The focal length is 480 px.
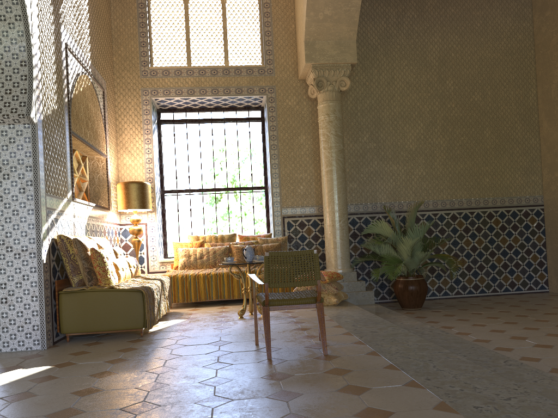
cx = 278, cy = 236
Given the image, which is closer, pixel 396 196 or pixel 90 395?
pixel 90 395

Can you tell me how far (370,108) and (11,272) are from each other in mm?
9043

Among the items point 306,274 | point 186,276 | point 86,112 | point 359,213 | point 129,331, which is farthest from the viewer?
point 359,213

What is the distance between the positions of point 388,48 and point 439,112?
2104mm

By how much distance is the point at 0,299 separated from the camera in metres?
6.54

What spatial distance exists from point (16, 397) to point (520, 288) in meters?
11.9

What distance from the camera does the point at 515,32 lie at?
1268 cm

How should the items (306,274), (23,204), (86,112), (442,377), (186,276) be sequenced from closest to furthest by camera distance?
(442,377) → (306,274) → (23,204) → (86,112) → (186,276)

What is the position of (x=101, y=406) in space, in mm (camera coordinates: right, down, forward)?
(-1499, 1438, 4066)

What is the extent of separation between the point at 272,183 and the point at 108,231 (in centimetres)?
404

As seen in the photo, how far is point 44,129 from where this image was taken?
6998 millimetres

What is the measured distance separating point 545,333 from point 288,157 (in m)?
6.86

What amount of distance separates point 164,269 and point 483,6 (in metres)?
10.6

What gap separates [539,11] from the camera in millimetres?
12450

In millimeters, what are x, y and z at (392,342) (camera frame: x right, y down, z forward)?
(1402, 1318, 5955)

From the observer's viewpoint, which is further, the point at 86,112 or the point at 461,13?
the point at 461,13

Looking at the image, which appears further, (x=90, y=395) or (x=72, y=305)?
(x=72, y=305)

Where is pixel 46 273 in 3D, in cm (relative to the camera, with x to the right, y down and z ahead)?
(-327, 53, 679)

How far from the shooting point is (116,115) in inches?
458

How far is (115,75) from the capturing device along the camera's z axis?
38.2 feet

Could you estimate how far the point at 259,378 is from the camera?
15.3ft

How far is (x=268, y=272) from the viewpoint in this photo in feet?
18.0

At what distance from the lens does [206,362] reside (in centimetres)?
540
